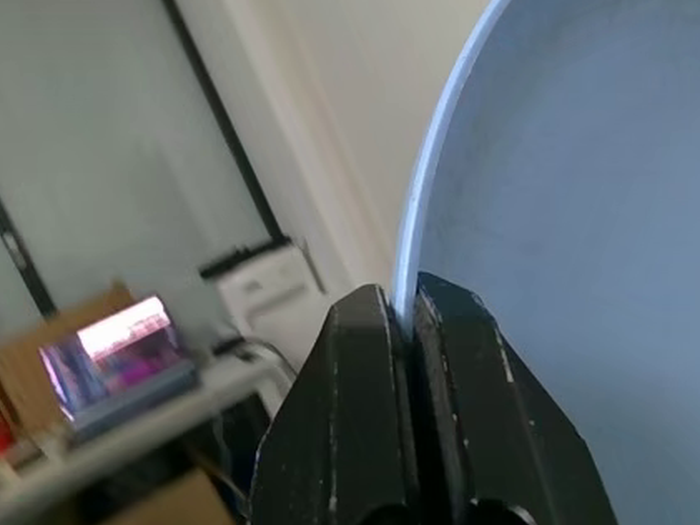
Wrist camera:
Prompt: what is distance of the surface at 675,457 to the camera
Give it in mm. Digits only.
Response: 127

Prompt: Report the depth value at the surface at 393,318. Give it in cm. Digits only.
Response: 8.4

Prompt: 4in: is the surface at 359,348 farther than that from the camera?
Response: No

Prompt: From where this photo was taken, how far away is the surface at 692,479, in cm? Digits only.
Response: 12.7

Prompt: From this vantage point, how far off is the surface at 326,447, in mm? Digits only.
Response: 64

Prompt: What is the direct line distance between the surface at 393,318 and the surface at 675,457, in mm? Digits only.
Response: 77

